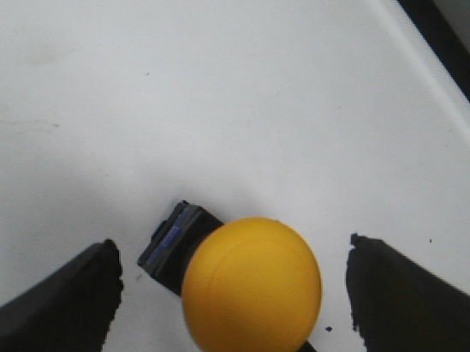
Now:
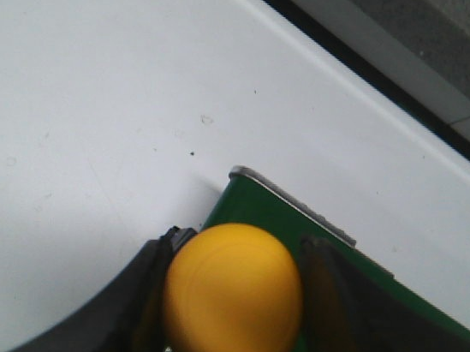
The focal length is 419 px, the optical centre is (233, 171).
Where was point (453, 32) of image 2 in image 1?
out of view
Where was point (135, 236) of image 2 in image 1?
out of view
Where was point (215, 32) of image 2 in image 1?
[398, 149]
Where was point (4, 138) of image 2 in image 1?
hidden
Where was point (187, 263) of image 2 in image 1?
moved
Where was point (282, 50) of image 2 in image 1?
out of view
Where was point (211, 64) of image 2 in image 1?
[383, 197]
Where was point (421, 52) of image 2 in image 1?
out of view
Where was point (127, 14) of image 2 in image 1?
[291, 105]
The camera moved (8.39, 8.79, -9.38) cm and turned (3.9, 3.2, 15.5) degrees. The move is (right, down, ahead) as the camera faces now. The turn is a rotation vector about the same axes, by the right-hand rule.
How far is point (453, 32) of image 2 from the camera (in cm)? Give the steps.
In image 1: out of view, so can't triangulate
Depth by eye ≈ 29.6 cm
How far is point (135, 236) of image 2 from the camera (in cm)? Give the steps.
In image 1: out of view, so can't triangulate
Depth by eye ≈ 26.6 cm
